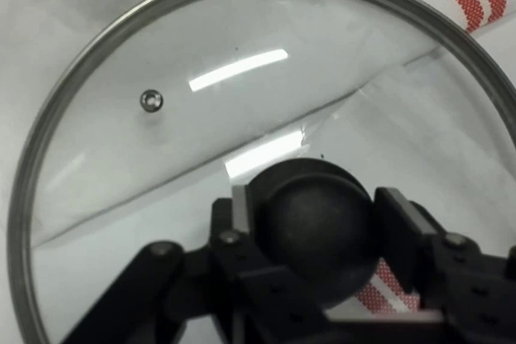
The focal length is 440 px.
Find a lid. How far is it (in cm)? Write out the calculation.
Pixel: (282, 62)
Edges: (13, 191), (511, 85)
Apparent size = √((511 − 13)² + (191 − 85)²) = 509 px
Real size ≈ 24.3 cm
Distance = focal length × real size / apparent size = 440 × 24.3 / 509 = 21.0 cm
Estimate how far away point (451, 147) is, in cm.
22.7
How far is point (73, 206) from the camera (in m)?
0.210
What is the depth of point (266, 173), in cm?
17.5
